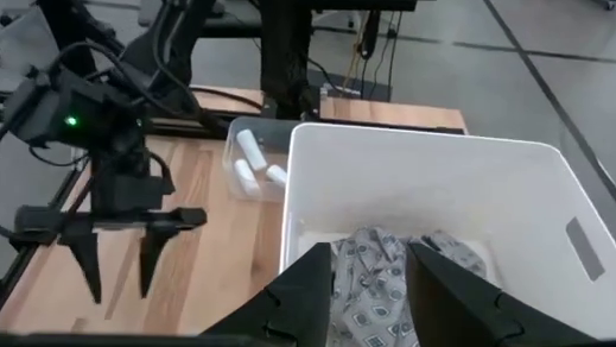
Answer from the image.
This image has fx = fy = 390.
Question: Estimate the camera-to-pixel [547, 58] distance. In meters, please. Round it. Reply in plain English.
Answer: It's about 3.0 metres away.

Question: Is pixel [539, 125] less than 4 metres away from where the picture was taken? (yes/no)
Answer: Yes

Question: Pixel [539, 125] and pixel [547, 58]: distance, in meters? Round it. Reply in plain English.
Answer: approx 1.0 metres

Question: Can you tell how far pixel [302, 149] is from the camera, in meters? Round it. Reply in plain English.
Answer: The depth is 0.5 metres.

